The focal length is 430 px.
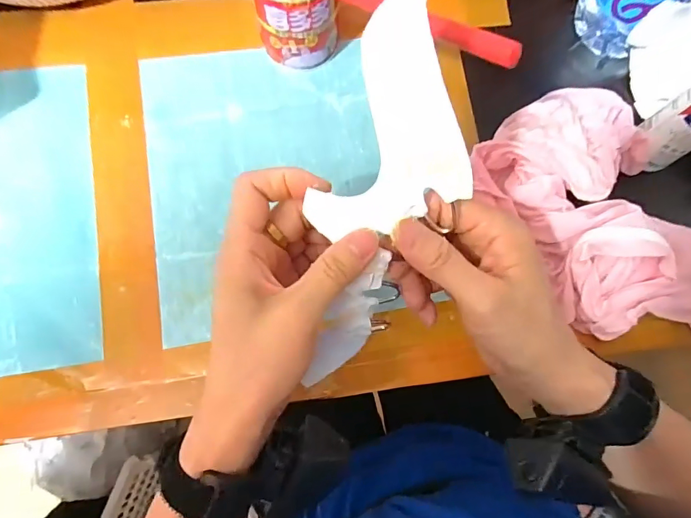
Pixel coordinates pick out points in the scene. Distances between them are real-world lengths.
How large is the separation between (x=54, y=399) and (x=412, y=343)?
10.20 inches

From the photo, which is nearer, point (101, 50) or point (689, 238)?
point (689, 238)

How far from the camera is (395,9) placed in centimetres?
18.2

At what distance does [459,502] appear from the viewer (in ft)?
0.96

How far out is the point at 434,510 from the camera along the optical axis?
11.42 inches

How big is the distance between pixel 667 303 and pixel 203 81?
1.324 ft

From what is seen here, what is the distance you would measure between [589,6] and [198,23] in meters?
0.32

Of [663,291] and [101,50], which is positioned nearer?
[663,291]

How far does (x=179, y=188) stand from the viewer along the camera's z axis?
1.143 feet

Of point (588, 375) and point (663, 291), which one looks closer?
point (588, 375)

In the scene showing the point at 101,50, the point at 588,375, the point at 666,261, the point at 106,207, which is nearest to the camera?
the point at 588,375

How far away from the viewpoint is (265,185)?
0.23 meters

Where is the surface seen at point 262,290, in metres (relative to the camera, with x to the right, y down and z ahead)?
(-0.040, 0.016, 0.212)

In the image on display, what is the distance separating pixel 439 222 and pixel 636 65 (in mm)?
262

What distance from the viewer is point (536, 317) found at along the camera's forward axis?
0.22 meters

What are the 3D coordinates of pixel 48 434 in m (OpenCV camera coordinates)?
(-0.209, 0.124, 0.299)

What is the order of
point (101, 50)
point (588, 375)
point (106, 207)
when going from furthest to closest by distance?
point (101, 50), point (106, 207), point (588, 375)

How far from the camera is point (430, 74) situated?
0.18m

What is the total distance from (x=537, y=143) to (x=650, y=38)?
13.7 cm

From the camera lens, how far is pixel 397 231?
22.1 centimetres

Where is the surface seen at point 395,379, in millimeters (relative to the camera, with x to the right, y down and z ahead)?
(38, 90, 311)

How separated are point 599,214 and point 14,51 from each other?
480 millimetres

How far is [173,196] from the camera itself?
347 mm
